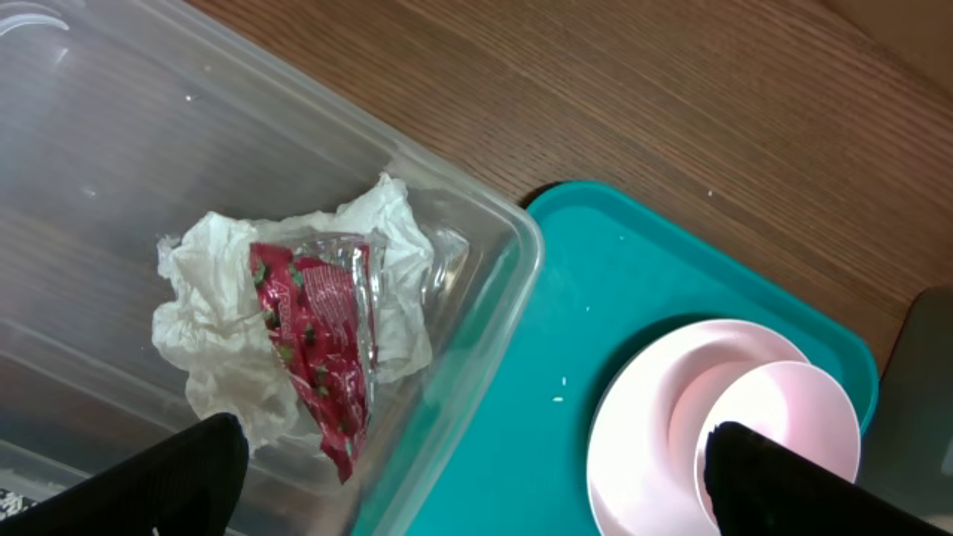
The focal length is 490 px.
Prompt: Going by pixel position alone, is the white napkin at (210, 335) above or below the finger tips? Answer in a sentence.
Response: The white napkin at (210, 335) appears above the finger tips in the photo.

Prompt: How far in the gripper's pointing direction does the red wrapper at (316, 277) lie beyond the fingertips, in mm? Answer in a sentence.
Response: The gripper's remaining advance to be level with the red wrapper at (316, 277) is 140 millimeters.

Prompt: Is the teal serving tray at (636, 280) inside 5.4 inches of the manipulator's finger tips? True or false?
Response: false

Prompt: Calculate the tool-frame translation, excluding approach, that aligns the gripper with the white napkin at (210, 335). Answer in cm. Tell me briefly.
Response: You'd move 13.7 centimeters left and 6.7 centimeters down.

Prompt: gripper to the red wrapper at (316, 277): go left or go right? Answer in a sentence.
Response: In this image, the red wrapper at (316, 277) sits on the gripper's left.

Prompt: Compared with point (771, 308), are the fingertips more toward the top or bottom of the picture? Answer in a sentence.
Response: The fingertips are closer to the bottom edge than point (771, 308).

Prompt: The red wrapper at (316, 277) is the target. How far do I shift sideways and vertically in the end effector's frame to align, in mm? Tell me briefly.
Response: It's 79 millimeters left and 35 millimeters down.

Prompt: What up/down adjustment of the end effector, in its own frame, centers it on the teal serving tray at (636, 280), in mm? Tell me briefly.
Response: It's 79 millimeters down in the gripper's frame.

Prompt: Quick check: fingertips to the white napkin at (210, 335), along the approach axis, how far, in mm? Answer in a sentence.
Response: The approach-axis offset between the TCP and the white napkin at (210, 335) is 135 millimeters.

